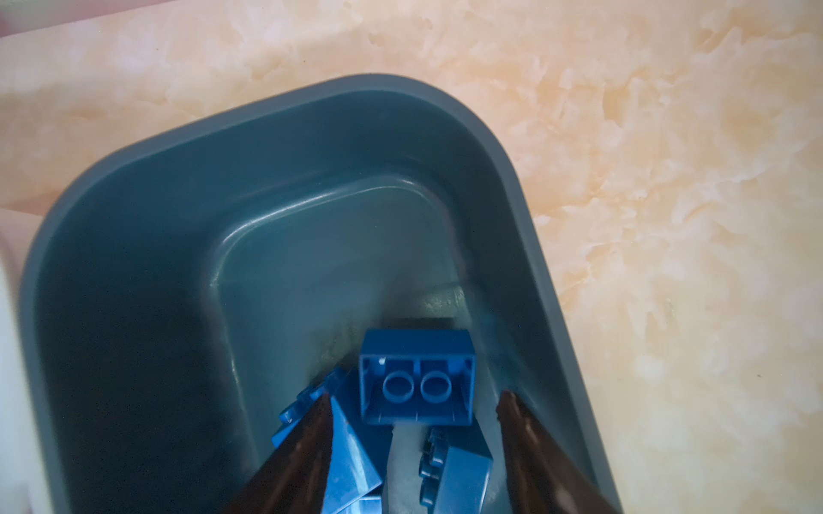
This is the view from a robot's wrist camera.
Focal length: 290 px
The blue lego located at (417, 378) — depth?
I'd estimate 12.2 cm.

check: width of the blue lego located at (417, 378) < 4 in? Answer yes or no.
yes

